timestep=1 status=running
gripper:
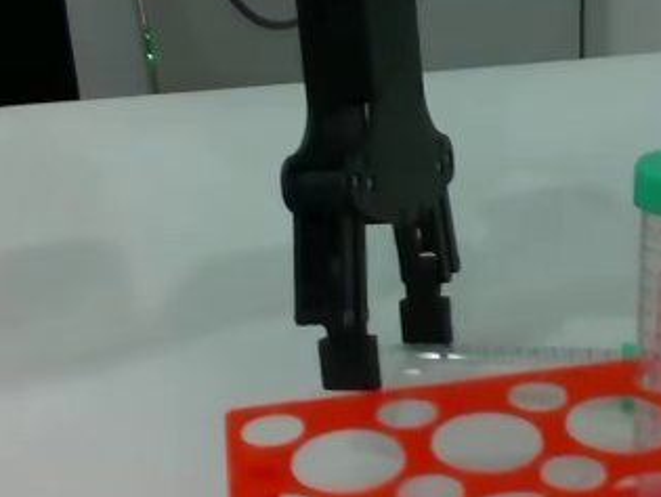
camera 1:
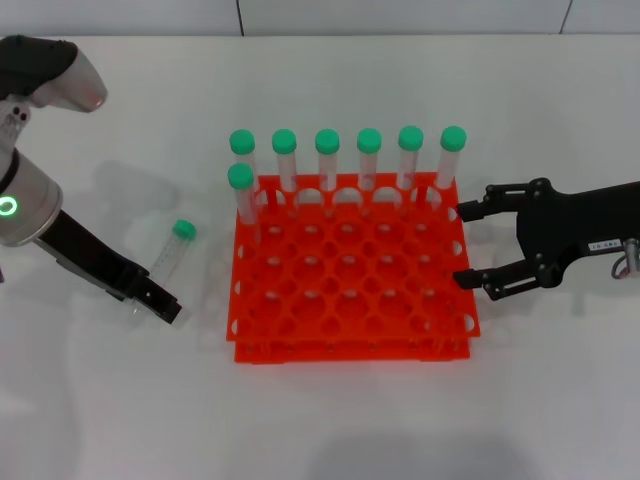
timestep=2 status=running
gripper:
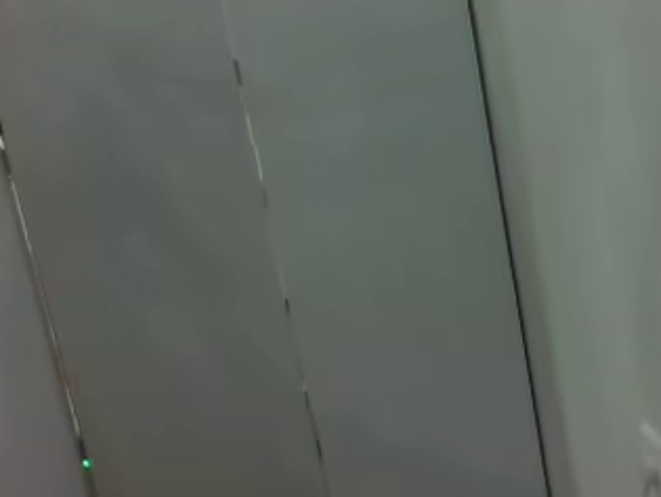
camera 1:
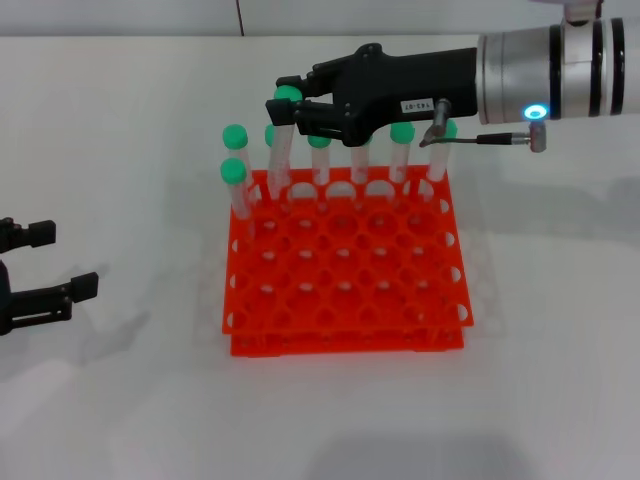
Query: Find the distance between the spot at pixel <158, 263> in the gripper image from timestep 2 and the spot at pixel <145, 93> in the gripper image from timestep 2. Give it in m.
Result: A straight line from the spot at pixel <158, 263> in the gripper image from timestep 2 to the spot at pixel <145, 93> in the gripper image from timestep 2 would be 0.219 m long.
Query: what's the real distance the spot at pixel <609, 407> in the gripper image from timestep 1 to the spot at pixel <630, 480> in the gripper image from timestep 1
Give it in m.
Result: The real-world distance between the spot at pixel <609, 407> in the gripper image from timestep 1 and the spot at pixel <630, 480> in the gripper image from timestep 1 is approximately 0.035 m.
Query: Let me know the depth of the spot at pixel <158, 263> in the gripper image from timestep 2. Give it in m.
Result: The spot at pixel <158, 263> in the gripper image from timestep 2 is at a depth of 1.673 m.
